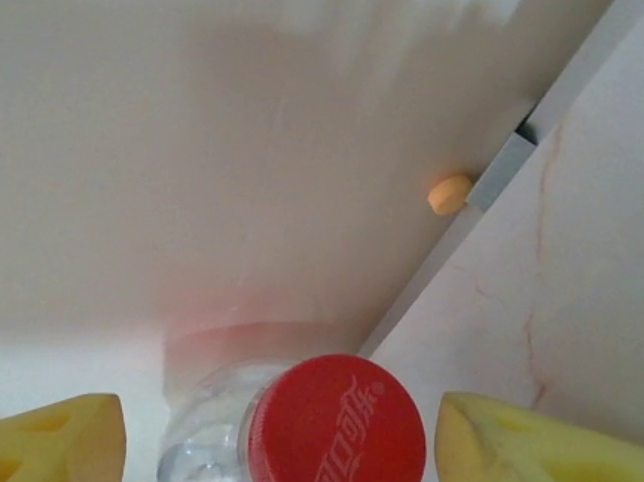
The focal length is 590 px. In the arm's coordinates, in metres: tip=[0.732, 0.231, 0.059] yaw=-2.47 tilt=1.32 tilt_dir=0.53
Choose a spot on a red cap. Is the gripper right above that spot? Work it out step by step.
Red cap: at (335, 432)
Spot straight below the gripper: (283, 424)
Error right in the picture ≈ 0.006 m
Error up in the picture ≈ 0.001 m
Picture right, in the arm's axes = (cos(yaw), sin(yaw)) = (cos(-2.47), sin(-2.47)) = (-0.783, -0.622)
Picture up, in the arm's axes = (-sin(yaw), cos(yaw)) = (0.622, -0.783)
Move = error right · picture right + error up · picture up = 0.006 · (-0.783, -0.622) + 0.001 · (0.622, -0.783) = (-0.004, -0.005) m
Goal = tip + move = (0.732, 0.231) + (-0.004, -0.005) = (0.728, 0.226) m
Distance to move = √((-0.004)² + (-0.005)²) = 0.006 m
Lined up (within 0.02 m)? 0.006 < 0.02, so yes
